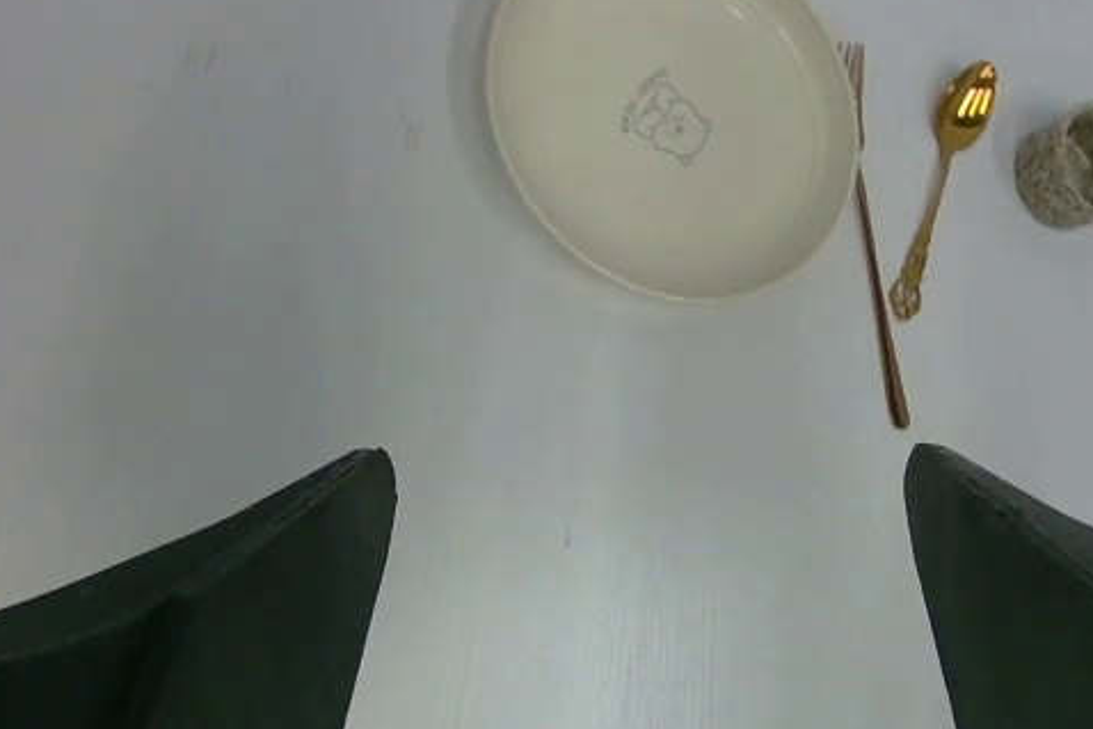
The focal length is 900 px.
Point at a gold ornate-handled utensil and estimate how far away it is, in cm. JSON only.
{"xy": [966, 106], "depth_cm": 50.9}
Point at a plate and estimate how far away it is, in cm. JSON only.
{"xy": [671, 99], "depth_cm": 45.9}
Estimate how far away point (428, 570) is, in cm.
38.2
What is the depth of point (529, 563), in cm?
39.8
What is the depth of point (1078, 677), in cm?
8.9
